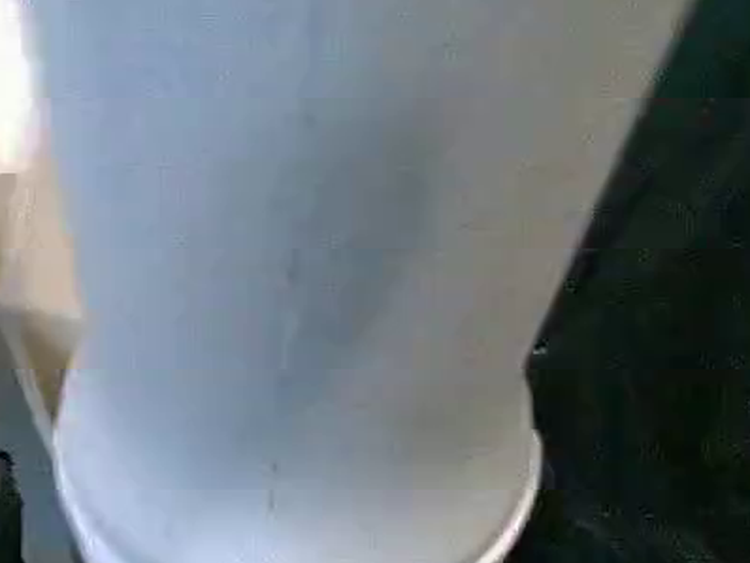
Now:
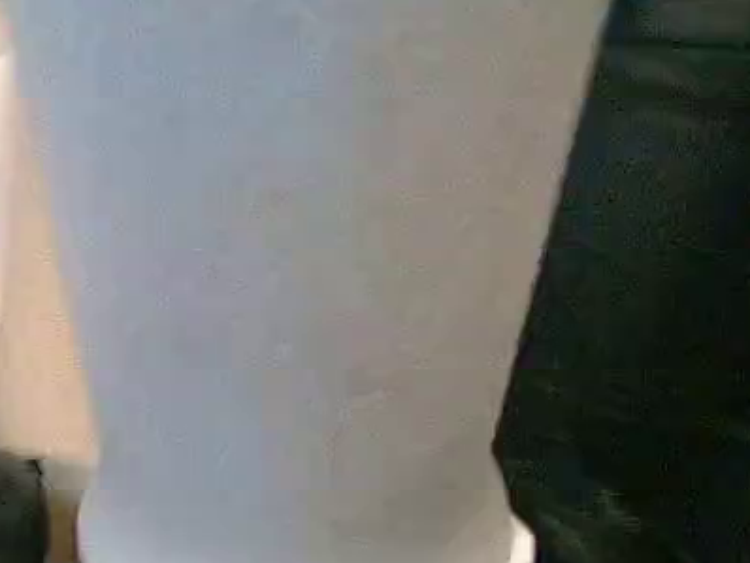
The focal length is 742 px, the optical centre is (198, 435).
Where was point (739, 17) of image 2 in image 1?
out of view
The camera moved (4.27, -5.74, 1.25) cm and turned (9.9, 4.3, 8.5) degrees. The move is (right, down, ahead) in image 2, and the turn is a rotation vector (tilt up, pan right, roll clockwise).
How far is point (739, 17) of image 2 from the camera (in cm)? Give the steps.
In image 1: out of view, so can't triangulate
Depth by eye ≈ 34.3 cm
